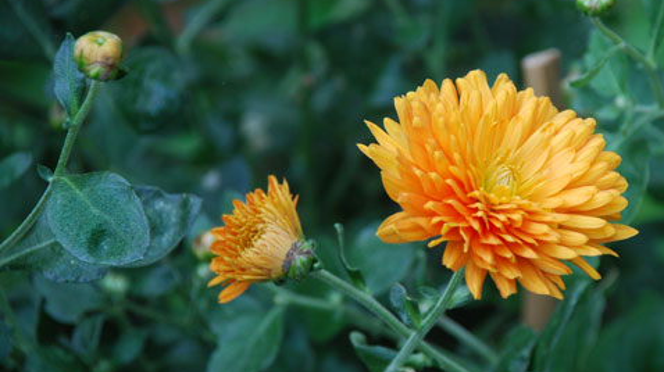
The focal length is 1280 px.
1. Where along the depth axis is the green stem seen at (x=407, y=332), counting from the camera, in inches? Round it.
12 in
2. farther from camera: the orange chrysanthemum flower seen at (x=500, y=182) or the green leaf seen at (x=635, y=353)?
the green leaf
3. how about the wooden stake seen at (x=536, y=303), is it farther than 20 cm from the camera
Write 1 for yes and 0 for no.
1
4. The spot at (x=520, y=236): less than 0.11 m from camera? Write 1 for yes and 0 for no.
0
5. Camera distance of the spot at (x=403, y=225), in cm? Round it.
28 cm
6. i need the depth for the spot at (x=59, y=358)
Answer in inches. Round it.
13 in
